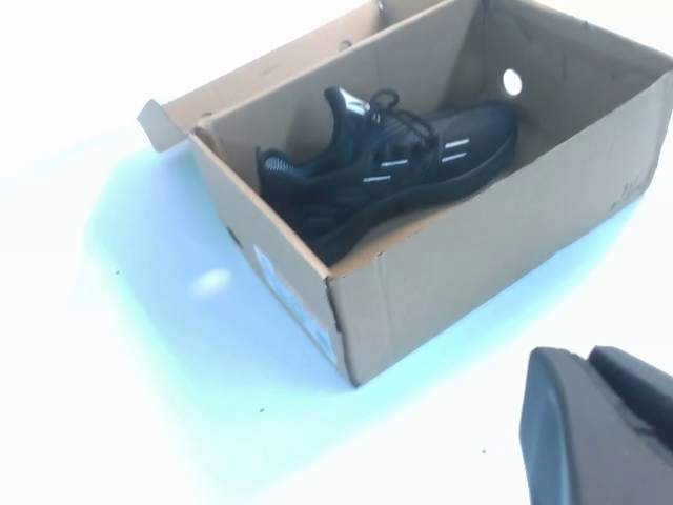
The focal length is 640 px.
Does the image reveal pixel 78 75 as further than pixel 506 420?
Yes

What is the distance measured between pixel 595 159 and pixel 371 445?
10.29 inches

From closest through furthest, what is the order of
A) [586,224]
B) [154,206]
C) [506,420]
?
[506,420] < [586,224] < [154,206]

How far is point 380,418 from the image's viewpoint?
0.456 meters

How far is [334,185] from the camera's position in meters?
0.517

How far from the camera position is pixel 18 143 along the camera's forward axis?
2.307 ft

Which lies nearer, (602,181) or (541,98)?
(602,181)

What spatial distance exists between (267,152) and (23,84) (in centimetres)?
32.6

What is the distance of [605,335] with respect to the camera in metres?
0.472

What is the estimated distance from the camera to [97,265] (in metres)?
0.606

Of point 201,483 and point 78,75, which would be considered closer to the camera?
point 201,483

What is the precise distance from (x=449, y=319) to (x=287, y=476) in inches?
6.57

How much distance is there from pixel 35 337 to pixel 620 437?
0.563m

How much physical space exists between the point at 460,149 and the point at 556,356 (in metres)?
0.473

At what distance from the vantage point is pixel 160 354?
0.525 metres

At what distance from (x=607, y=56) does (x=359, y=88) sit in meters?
0.206

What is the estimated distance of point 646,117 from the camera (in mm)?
471

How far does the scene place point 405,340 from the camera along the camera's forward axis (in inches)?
18.52

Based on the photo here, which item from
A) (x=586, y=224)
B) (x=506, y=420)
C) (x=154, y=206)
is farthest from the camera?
(x=154, y=206)

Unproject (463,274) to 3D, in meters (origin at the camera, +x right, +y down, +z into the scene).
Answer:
(0.094, 0.005, 0.461)

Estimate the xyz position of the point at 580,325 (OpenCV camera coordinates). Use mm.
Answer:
(186, 44, 481)

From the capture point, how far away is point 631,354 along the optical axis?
1.501 ft

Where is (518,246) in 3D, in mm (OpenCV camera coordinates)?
(140, -15, 483)
